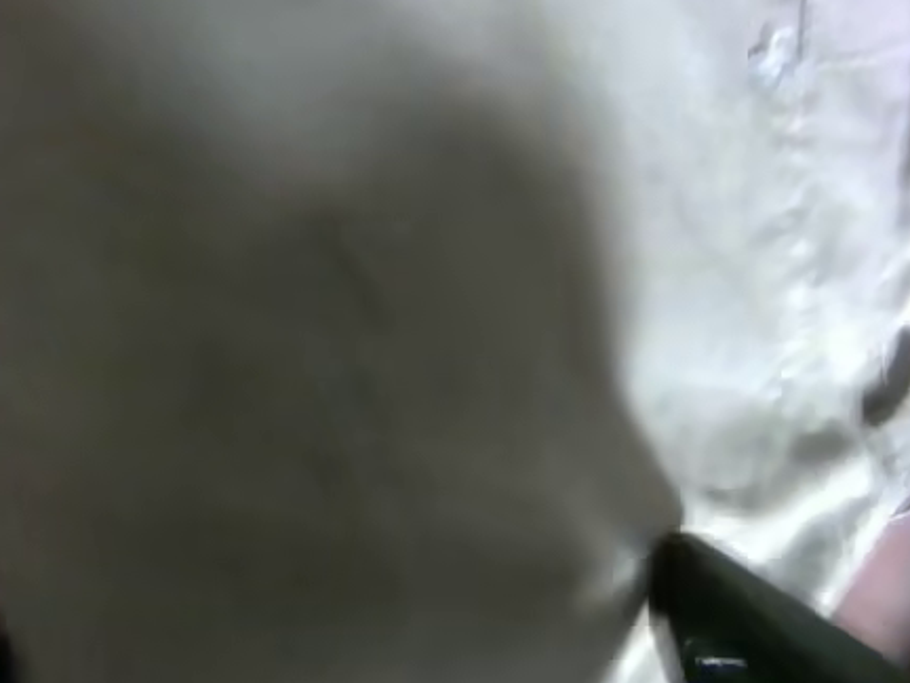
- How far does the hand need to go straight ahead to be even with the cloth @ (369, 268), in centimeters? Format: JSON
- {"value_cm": 3.5}
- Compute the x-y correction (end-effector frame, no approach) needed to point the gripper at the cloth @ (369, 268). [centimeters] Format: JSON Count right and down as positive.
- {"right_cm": -0.7, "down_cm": -3.2}
